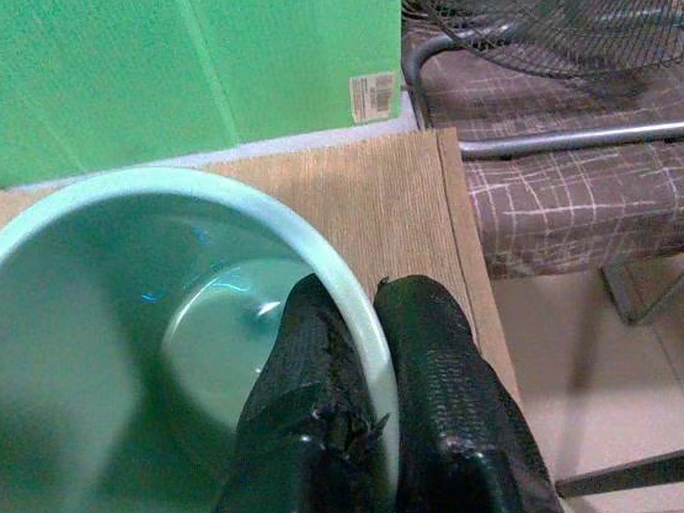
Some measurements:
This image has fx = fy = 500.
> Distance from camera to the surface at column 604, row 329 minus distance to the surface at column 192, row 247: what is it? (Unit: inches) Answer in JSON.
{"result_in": 28.1}
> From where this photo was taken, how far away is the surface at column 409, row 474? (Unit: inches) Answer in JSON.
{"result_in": 2.4}
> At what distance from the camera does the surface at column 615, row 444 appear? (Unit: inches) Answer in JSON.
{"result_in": 28.9}
